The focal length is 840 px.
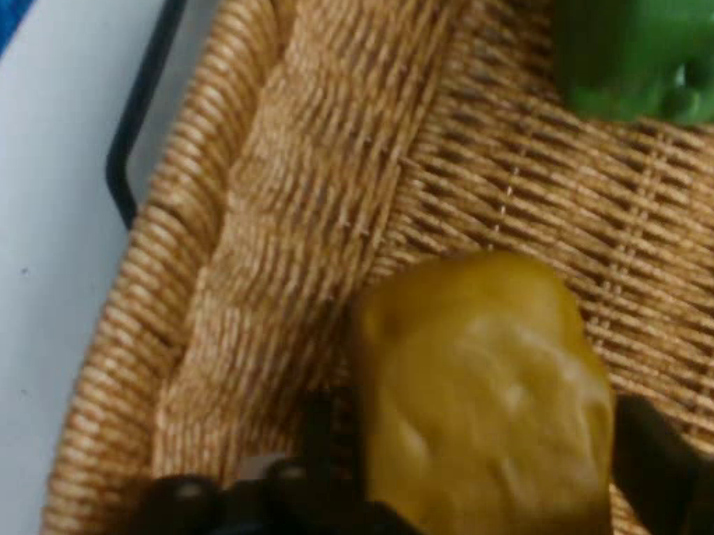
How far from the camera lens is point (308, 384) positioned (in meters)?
0.211

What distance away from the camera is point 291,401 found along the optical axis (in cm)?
21.0

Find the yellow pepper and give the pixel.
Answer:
(484, 404)

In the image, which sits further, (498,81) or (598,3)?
(498,81)

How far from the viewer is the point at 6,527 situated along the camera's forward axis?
21.9cm

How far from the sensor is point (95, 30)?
0.234 metres

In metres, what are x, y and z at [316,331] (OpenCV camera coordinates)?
(-0.010, 0.016, 0.209)

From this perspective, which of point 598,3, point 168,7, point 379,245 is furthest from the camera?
point 168,7

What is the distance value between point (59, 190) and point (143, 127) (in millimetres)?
28

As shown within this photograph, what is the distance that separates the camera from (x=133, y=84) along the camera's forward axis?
233 millimetres

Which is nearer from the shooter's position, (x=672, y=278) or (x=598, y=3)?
(x=598, y=3)

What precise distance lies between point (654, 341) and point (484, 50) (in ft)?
0.279

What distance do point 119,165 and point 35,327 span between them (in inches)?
1.93

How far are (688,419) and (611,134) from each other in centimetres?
7.4

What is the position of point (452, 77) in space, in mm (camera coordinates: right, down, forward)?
(24, -48, 216)

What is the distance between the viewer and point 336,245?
0.208m

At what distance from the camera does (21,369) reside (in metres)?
0.223

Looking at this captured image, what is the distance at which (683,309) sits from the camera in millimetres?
218
